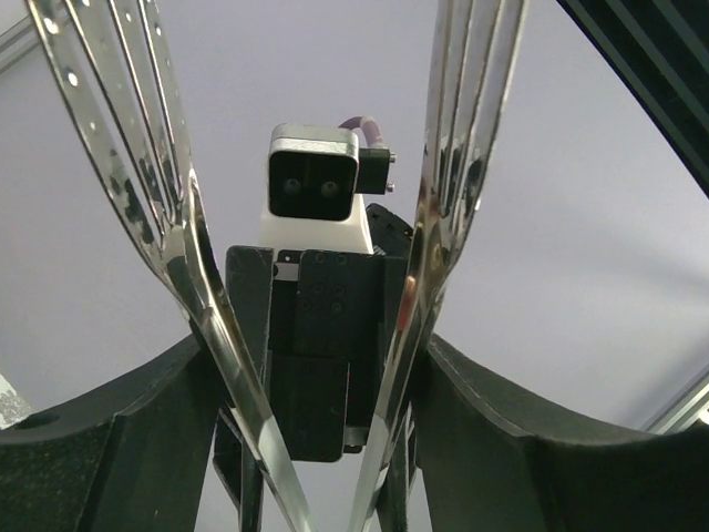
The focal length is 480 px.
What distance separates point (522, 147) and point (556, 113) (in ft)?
0.244

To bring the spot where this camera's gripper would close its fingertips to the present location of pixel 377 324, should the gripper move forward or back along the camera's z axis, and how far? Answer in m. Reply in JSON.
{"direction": "forward", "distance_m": 0.073}

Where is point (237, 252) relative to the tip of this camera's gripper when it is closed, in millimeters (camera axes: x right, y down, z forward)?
(-41, -27, 65)

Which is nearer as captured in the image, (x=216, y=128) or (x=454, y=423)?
(x=454, y=423)

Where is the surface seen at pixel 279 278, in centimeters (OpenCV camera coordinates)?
(-3.6, 0.6, 22.3)

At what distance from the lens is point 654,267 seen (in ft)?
2.455

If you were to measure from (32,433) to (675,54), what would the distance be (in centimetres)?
227.9

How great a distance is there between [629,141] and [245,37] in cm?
59.6

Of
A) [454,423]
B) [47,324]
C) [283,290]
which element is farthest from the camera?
[47,324]

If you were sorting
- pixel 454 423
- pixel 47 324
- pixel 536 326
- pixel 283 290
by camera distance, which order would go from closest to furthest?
pixel 454 423 → pixel 283 290 → pixel 47 324 → pixel 536 326

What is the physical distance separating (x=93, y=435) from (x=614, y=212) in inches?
31.79

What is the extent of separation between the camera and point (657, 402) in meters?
0.749

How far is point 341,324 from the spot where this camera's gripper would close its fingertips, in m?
0.073

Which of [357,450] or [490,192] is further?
[490,192]

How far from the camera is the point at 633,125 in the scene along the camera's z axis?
0.743m

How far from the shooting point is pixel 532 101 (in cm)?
72.7

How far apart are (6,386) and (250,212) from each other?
38.1 centimetres

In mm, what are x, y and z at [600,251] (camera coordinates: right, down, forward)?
(369, -22, 738)

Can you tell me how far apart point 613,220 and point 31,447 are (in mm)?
817

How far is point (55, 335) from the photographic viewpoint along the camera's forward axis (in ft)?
2.083

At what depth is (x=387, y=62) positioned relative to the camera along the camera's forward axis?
708 millimetres

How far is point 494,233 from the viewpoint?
71.8cm

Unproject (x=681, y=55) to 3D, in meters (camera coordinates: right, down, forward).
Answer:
(1.187, -0.764, 1.803)

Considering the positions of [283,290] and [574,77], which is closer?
[283,290]

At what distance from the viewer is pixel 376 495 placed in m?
0.161

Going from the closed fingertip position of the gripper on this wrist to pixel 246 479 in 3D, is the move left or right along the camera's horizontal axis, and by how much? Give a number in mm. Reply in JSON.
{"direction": "left", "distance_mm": 24}

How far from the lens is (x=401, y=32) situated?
71.1 cm
